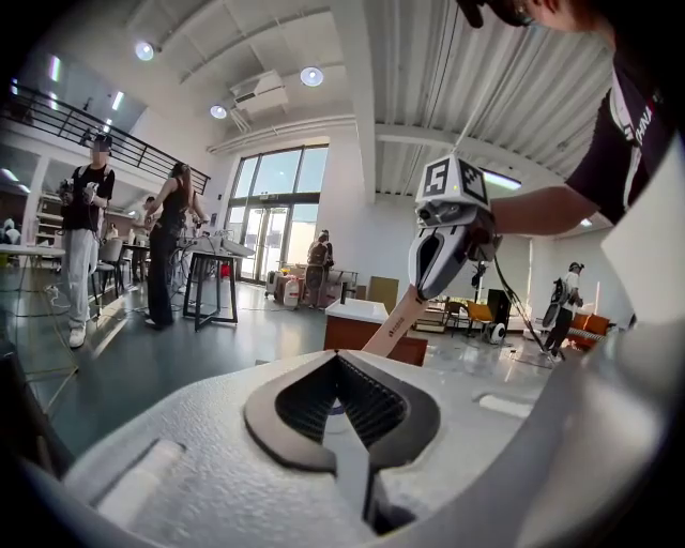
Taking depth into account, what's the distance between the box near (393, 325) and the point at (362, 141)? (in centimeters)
Close to 225.5 centimeters.
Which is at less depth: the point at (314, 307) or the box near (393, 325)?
The box near (393, 325).
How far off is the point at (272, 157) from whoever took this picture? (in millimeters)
Looks like 4548 millimeters.
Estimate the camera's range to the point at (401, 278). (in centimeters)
I'd say 341.9 centimeters.
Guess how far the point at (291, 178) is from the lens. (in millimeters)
That's 4348 millimeters.
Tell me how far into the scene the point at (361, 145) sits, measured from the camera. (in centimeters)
Estimated at 175.2 centimeters.
